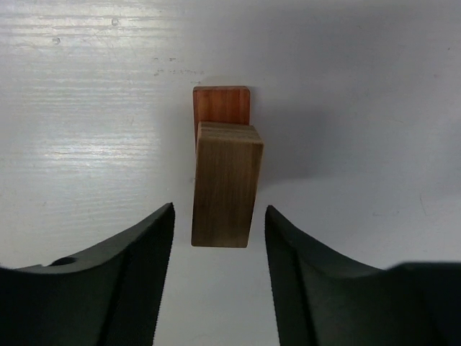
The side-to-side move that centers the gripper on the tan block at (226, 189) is 0.5 cm to the right.
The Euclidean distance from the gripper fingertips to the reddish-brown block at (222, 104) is 5.4 cm.
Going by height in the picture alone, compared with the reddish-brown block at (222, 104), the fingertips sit lower.
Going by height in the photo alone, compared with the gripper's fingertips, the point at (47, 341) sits lower.
